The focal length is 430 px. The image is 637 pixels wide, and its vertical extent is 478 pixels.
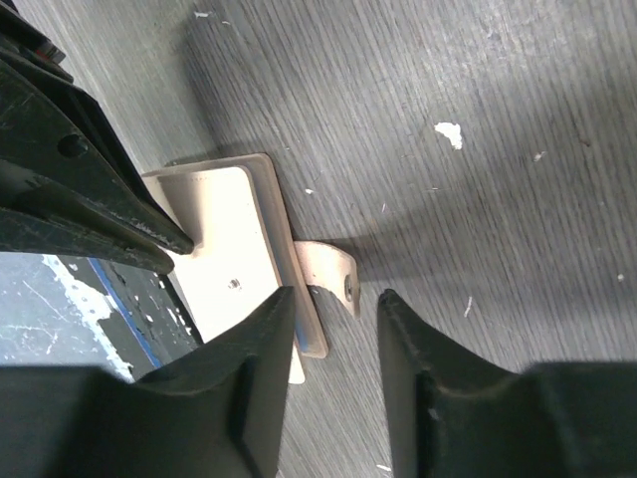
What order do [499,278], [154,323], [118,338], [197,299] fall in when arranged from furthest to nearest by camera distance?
[118,338] → [154,323] → [197,299] → [499,278]

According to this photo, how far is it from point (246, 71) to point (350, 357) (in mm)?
134

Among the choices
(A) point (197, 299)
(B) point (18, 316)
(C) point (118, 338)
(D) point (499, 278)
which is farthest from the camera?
(B) point (18, 316)

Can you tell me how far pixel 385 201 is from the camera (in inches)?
6.19

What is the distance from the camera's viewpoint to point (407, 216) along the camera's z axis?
15.5 centimetres

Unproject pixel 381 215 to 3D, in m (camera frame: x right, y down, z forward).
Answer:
(0.024, -0.009, 0.161)

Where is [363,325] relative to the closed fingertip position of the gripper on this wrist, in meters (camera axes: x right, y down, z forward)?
(0.015, 0.018, 0.042)

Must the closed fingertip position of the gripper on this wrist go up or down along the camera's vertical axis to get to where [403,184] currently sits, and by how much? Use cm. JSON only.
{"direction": "up", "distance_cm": 3.9}

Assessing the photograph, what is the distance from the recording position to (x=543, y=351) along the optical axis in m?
0.148

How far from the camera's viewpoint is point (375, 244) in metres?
0.168

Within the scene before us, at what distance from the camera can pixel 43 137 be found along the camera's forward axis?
0.404 feet

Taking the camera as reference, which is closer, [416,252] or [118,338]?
[416,252]

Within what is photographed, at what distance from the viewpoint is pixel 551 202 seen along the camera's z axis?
0.412 feet

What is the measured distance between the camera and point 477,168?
0.439 ft

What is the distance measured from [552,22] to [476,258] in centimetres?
7.4

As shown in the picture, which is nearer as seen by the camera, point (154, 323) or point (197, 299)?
point (197, 299)

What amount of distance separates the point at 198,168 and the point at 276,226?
4.2cm

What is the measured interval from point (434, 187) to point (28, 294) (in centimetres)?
39.3

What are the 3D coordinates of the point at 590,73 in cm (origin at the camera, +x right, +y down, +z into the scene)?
(7.0, -4.3, 10.7)

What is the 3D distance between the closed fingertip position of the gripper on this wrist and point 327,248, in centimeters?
3.5

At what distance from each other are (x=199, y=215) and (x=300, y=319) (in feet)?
0.217

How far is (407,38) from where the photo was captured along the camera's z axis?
5.06 inches

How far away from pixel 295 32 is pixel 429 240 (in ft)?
0.282

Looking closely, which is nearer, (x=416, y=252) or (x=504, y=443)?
(x=504, y=443)

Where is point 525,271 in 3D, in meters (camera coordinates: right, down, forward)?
(0.069, 0.011, 0.139)

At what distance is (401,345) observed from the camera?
3.64 inches

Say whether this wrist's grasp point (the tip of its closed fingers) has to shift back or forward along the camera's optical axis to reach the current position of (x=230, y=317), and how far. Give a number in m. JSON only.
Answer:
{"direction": "forward", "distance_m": 0.060}
